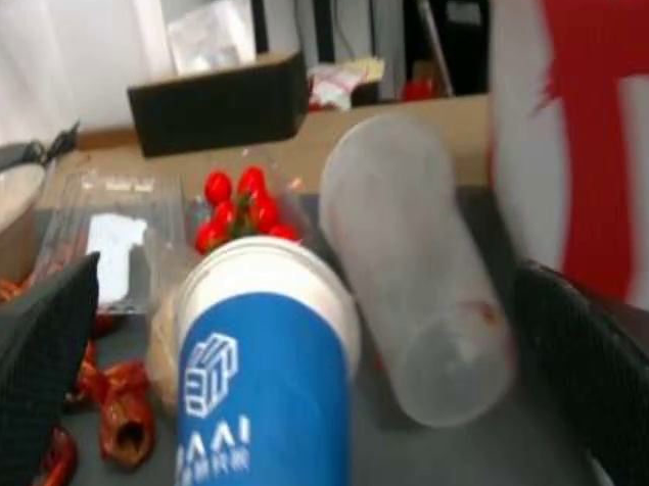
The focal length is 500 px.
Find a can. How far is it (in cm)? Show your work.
Position in the image: (268, 335)
Edges: (178, 410), (347, 413)
Size in pixels = √((347 − 178)² + (413 − 410)²) = 169 px
Actual size ≈ 6.7 cm
Depth = focal length × actual size ÷ size in pixels = 500 × 6.7 ÷ 169 = 19.8 cm
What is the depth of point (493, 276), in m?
0.335
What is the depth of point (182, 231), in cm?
41.5
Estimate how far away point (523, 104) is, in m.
0.246
